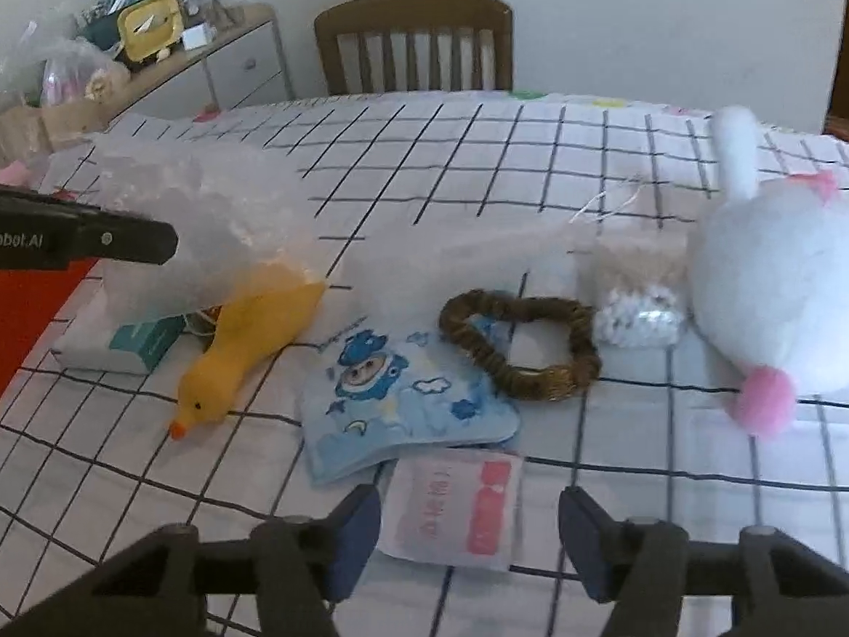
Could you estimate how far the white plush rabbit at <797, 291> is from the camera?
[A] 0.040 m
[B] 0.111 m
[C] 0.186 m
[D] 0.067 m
C
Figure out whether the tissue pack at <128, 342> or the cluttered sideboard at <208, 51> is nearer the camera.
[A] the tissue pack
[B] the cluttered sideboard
A
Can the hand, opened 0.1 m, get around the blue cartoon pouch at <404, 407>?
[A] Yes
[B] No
A
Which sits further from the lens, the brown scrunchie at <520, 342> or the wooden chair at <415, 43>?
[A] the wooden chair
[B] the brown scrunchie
A
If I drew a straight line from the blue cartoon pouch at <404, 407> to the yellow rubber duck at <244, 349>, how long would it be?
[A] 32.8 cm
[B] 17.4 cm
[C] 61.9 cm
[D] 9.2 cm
D
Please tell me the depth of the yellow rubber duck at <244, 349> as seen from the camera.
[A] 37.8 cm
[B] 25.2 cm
B
